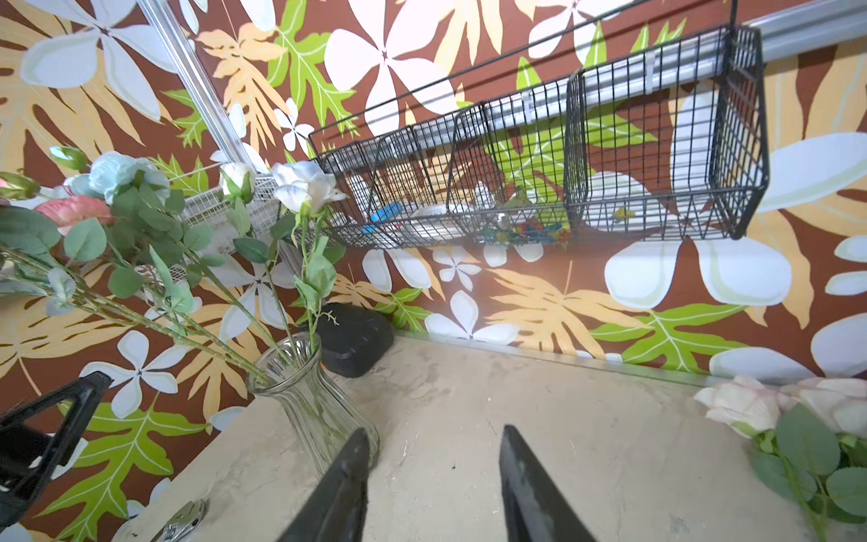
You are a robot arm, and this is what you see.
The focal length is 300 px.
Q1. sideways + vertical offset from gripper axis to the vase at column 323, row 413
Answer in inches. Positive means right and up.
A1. (-5.8, -10.0)

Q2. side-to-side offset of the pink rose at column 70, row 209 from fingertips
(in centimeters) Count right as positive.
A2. -35.8

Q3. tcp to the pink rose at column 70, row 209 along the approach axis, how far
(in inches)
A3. 8.9

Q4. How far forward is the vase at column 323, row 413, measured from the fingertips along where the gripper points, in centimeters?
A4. 22.2

